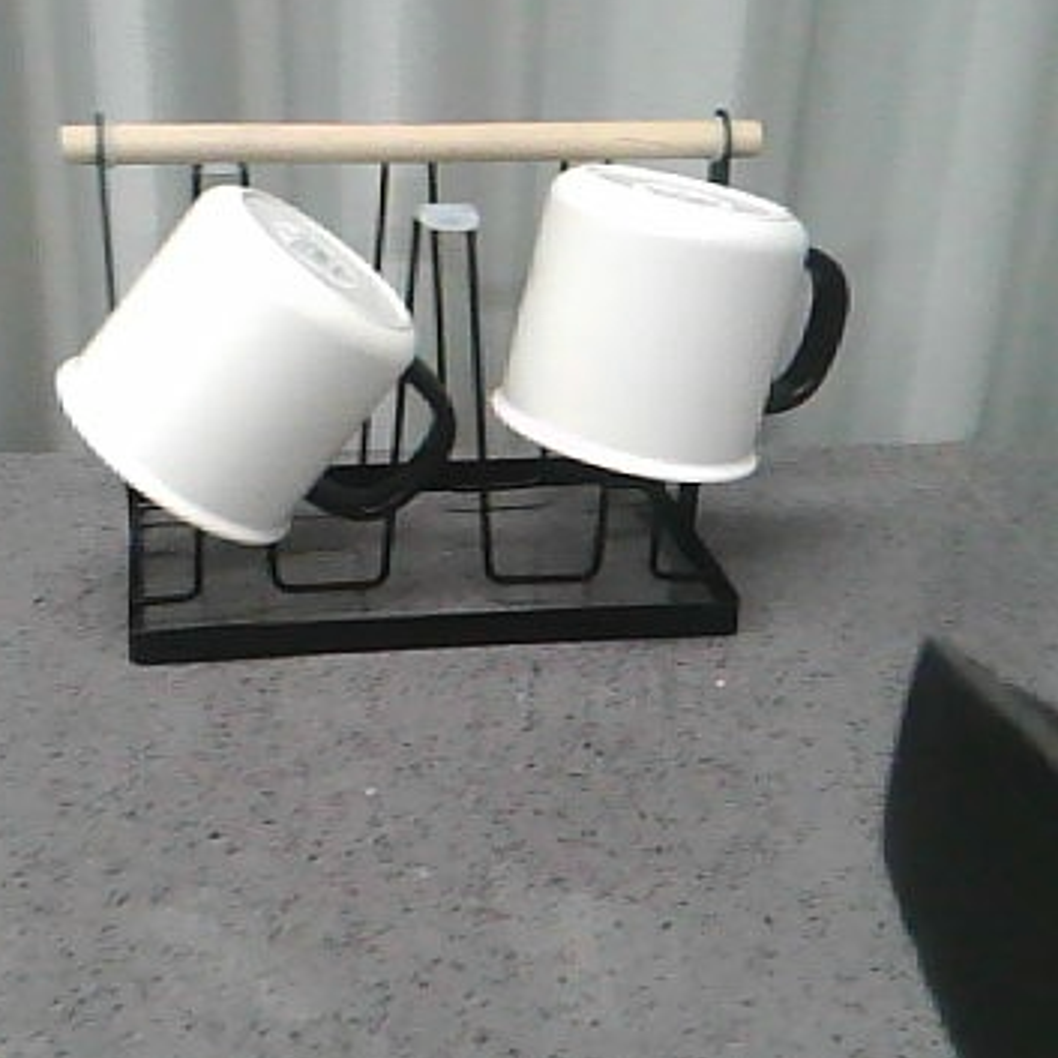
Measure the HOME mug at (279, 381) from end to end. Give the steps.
True span ≈ 10.4 cm
Opposite edges: (174, 512), (370, 269)
Span in pixels = √((370 - 174)² + (512 - 269)²) = 312 px
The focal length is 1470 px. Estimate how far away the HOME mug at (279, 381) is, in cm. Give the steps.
Depth = focal length × true span / span in pixels = 1470 × 10.4 / 312 = 49.0 cm
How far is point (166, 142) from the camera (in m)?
0.504
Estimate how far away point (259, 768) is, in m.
0.476
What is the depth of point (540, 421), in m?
0.493
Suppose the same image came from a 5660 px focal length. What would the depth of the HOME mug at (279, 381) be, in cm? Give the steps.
Depth = focal length × true span / span in pixels = 5660 × 10.4 / 312 = 188.7 cm
